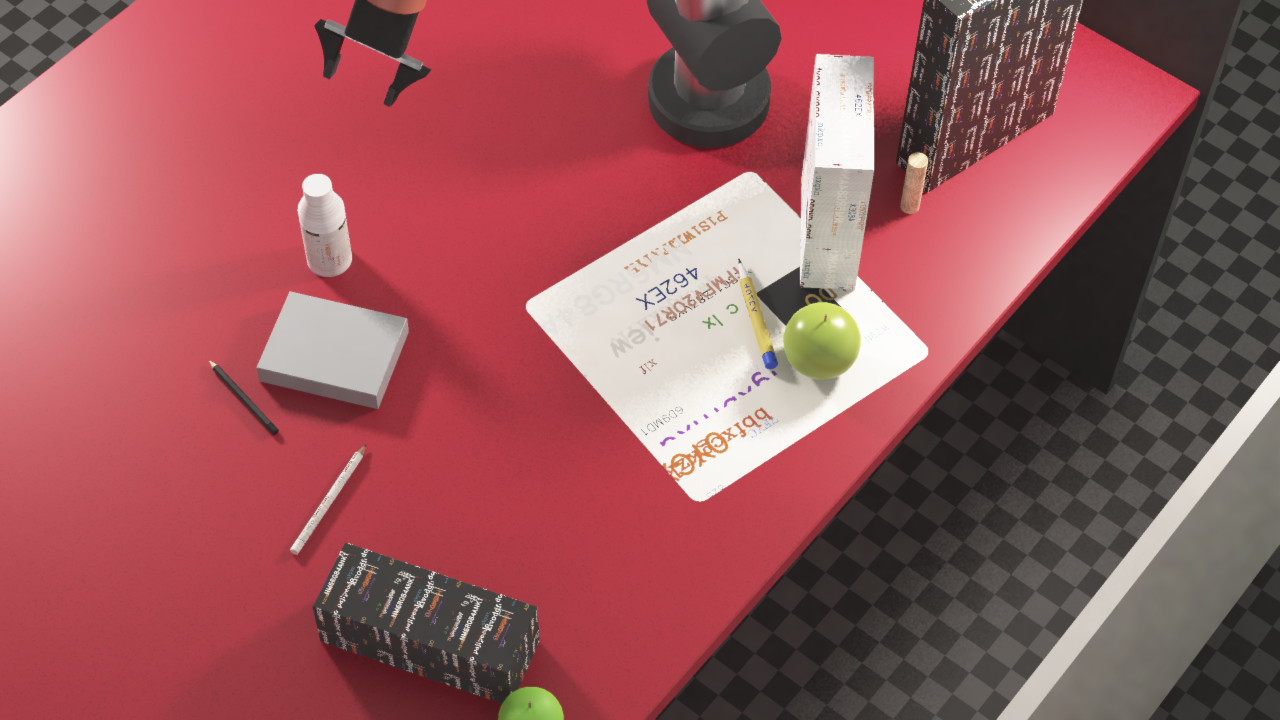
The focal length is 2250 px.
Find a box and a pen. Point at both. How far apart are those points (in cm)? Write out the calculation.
Box: at (426, 623), depth: about 210.6 cm
Pen: at (327, 501), depth: about 225.1 cm
Difference across the image: about 15.4 cm
Depth difference = 225.1 - 210.6 = 14.5 cm
Total distance = sqrt(difference across the image^2 + depth difference^2) = sqrt(15.4^2 + 14.5^2) = 21.2 cm
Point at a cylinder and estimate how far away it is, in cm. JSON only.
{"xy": [914, 183], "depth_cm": 243.0}
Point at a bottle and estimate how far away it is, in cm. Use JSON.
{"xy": [324, 227], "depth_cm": 234.4}
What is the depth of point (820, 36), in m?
2.618
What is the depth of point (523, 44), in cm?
260.5
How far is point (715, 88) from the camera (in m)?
2.444
